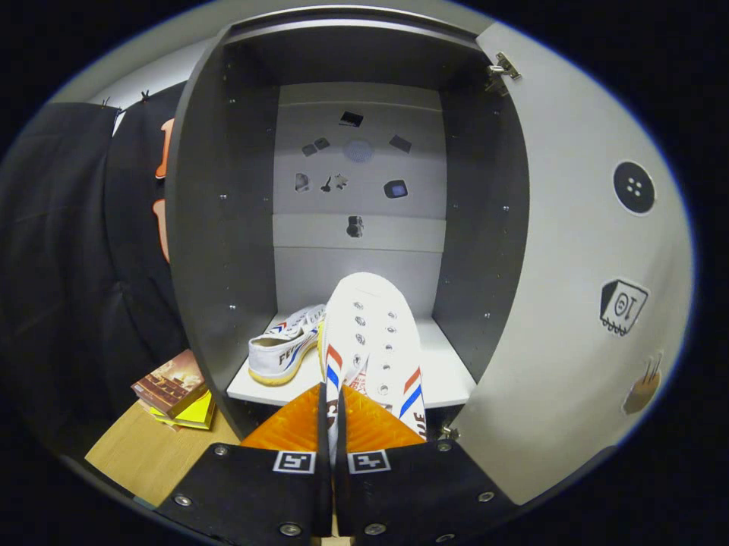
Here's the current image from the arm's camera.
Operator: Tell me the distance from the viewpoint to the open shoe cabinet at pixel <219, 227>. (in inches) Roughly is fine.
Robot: 10 inches
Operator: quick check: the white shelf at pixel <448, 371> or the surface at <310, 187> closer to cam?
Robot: the white shelf at pixel <448, 371>
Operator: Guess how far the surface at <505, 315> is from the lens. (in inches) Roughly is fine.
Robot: 11 inches
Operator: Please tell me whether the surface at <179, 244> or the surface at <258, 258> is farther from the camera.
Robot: the surface at <258, 258>
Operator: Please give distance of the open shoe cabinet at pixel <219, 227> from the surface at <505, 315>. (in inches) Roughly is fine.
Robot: 14 inches
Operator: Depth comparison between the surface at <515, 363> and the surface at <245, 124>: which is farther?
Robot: the surface at <245, 124>
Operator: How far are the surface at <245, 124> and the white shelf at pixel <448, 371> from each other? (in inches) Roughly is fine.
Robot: 21 inches
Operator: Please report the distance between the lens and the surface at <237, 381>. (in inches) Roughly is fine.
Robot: 11 inches
